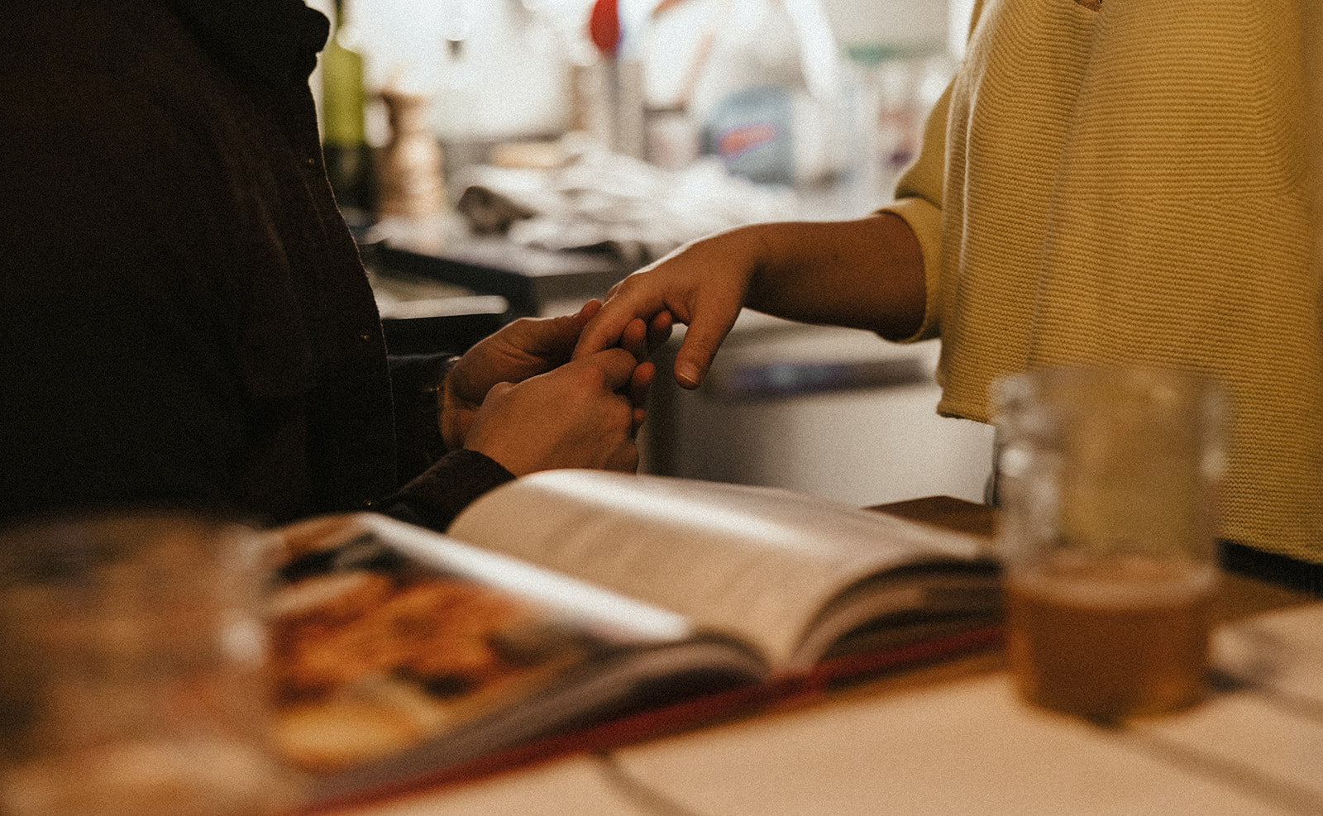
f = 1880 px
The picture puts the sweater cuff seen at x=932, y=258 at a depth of 1.3 m.
